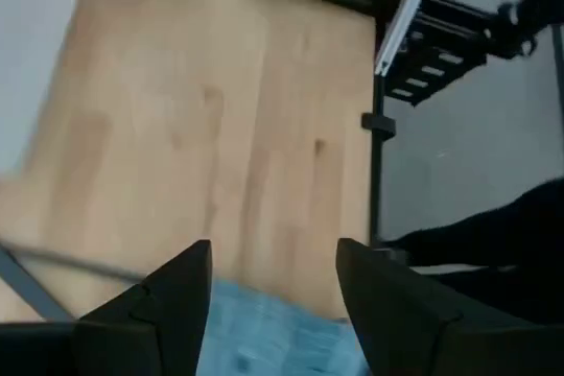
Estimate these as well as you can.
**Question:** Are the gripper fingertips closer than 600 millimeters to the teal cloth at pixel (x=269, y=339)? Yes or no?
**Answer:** yes

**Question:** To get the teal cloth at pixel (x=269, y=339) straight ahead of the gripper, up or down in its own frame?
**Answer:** down

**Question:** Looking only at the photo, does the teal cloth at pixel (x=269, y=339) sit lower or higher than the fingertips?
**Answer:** lower

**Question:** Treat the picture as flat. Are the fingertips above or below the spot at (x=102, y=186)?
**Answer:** below

